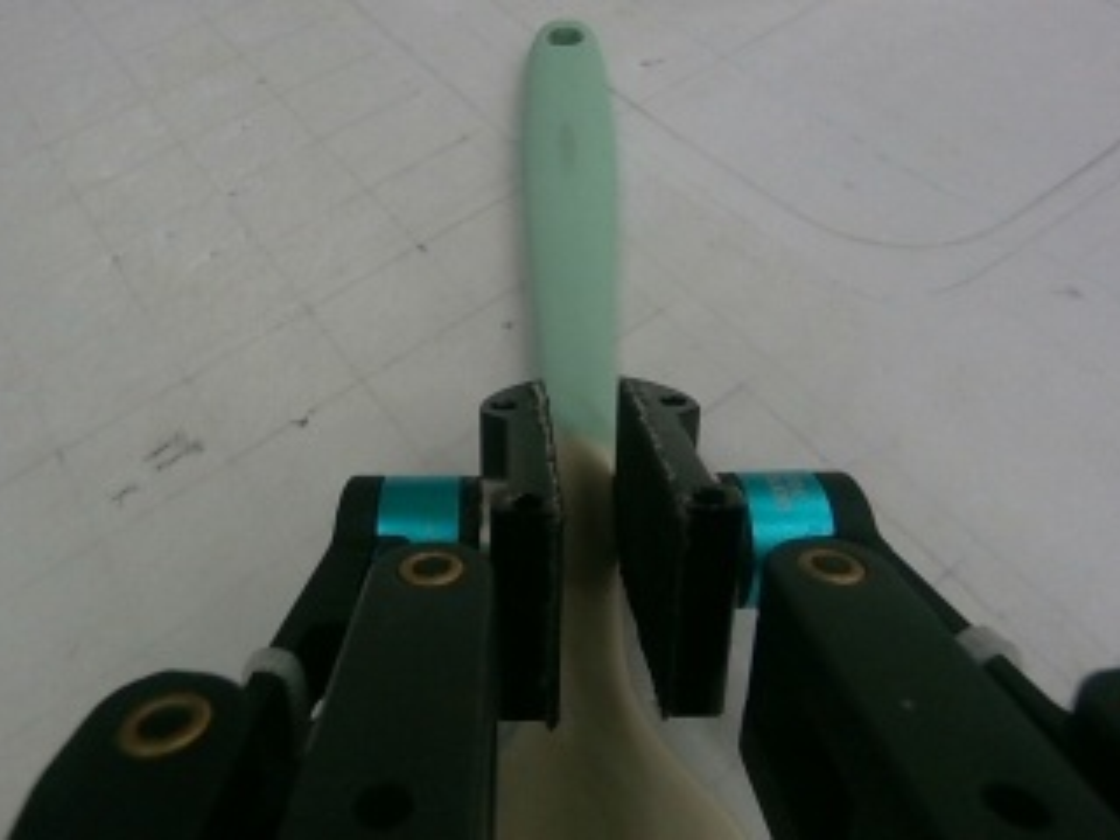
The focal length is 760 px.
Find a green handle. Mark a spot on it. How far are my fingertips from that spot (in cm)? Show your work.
Where the fingertips would meet: at (563, 463), depth ≈ 11.2 cm
Green handle: at (568, 106), depth ≈ 15.2 cm
Forward = object depth - fingertip depth = 15.2 - 11.2 = 4.0 cm
Right of the fingertips ≈ 0.4 cm
Down from the fingertips ≈ -6.9 cm
Distance = √(forward² + right² + down²) = √(4.0² + 0.4² + (-6.9)²) = 8.0 cm
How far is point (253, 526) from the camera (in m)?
0.11
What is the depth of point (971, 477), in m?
0.11
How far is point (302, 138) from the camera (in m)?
0.16
